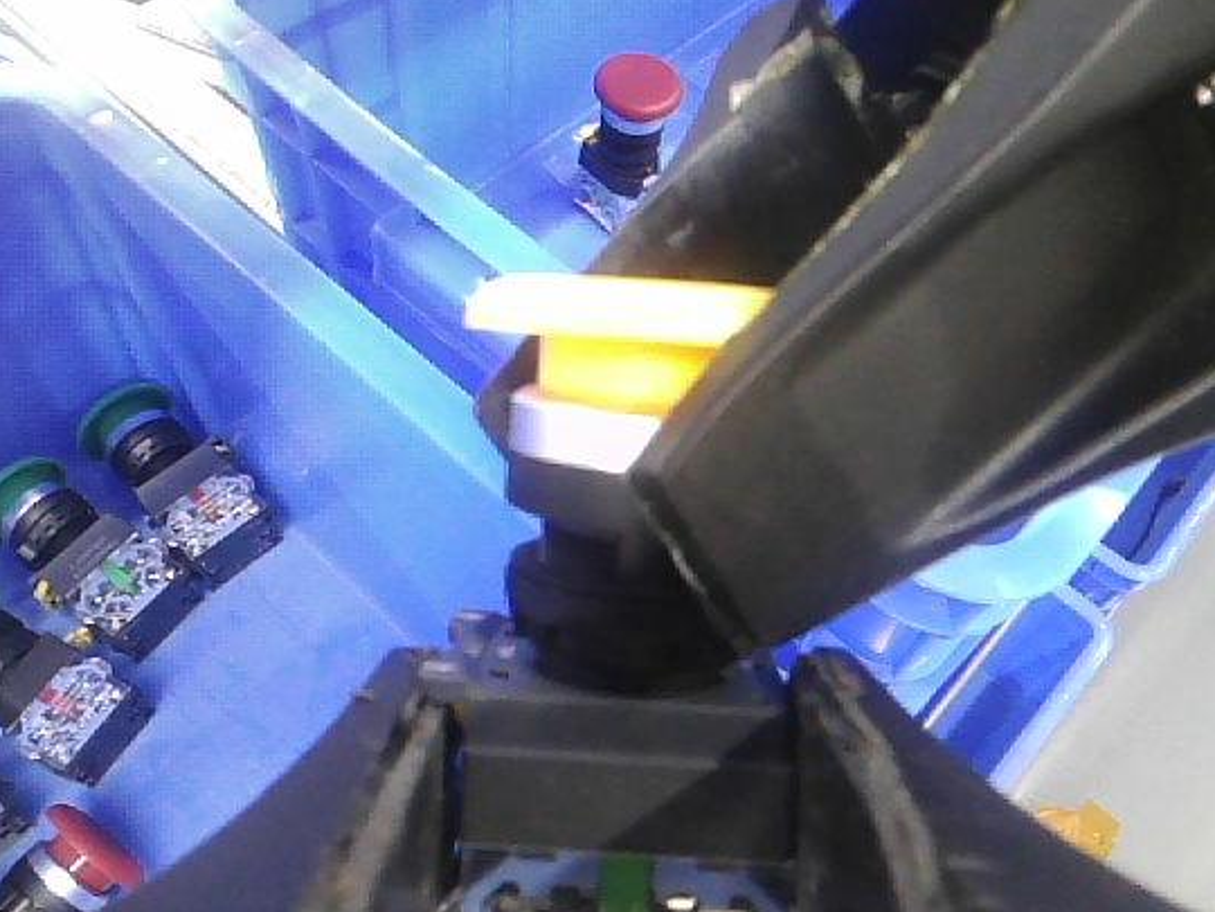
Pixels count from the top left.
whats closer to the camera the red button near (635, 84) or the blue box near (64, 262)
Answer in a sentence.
Checking the red button near (635, 84) against the blue box near (64, 262), the one with less depth is the blue box.
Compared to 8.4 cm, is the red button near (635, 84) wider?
no
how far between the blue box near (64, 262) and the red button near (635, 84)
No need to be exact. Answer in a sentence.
Between the blue box near (64, 262) and the red button near (635, 84), the distance is 24 cm.
